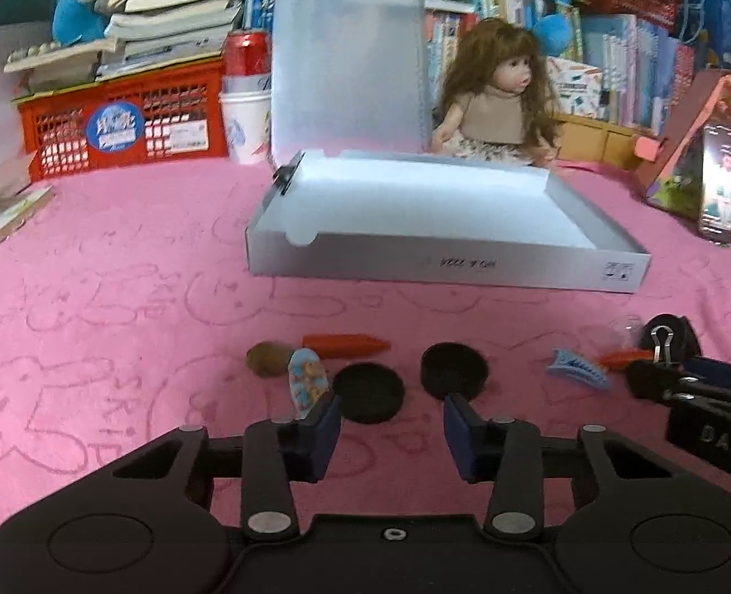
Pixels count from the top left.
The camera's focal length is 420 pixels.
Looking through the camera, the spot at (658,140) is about 514 mm away.
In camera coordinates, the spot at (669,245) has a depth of 390 mm.
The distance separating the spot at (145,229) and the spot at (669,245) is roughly 560 mm.
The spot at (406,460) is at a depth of 167 mm.
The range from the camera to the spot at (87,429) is 164 mm.
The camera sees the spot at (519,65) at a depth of 479 mm.
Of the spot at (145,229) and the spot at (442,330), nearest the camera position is the spot at (442,330).
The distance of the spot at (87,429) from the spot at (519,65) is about 602 mm.
